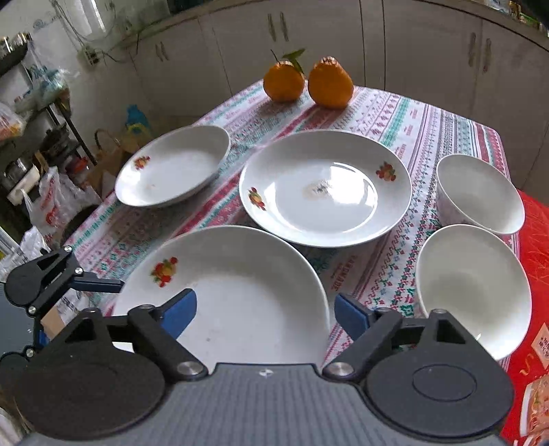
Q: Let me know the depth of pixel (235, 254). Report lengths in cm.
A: ~23.2 cm
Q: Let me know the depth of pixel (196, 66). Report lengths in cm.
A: ~121.9 cm
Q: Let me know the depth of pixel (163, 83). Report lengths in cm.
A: ~143.5 cm
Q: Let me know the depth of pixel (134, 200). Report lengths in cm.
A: ~32.0 cm
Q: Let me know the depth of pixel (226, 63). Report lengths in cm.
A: ~112.2 cm
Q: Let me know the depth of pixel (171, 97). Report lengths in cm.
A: ~152.5 cm
